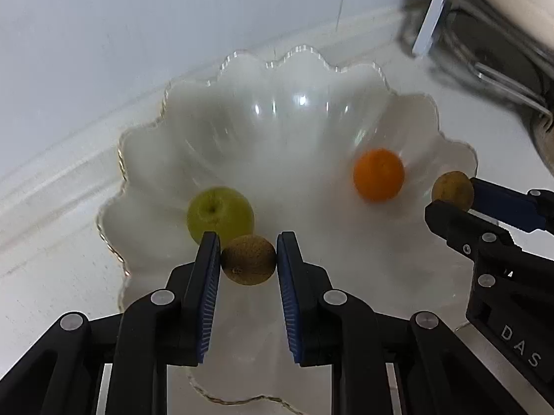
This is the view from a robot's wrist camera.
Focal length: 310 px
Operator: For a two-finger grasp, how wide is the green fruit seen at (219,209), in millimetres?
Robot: 46 mm wide.
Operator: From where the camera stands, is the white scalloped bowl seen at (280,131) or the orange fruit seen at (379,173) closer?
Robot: The orange fruit is closer to the camera.
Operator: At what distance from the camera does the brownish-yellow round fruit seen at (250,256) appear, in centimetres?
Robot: About 11.5 cm from the camera.
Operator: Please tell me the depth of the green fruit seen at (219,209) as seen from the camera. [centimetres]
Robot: Approximately 20.2 cm.
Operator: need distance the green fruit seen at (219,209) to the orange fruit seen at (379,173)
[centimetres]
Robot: Roughly 12.9 cm in a straight line.
